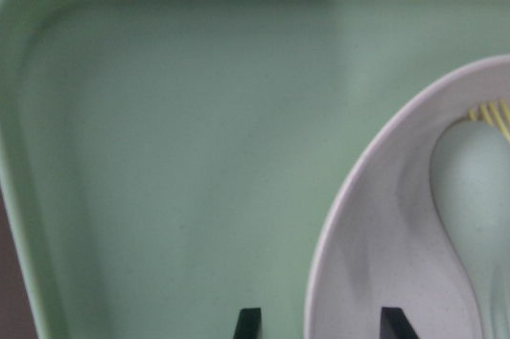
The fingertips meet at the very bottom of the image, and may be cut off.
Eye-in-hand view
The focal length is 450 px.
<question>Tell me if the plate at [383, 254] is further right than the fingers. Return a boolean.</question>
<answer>True</answer>
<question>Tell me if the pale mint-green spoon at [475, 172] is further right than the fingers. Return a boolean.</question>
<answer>True</answer>
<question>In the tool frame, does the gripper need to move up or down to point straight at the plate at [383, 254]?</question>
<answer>Up.</answer>
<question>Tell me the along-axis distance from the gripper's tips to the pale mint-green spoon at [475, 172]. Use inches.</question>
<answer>1.5 in.</answer>
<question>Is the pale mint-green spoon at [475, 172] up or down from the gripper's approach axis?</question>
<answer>Up.</answer>
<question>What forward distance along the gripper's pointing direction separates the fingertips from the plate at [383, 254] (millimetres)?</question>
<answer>38 mm.</answer>
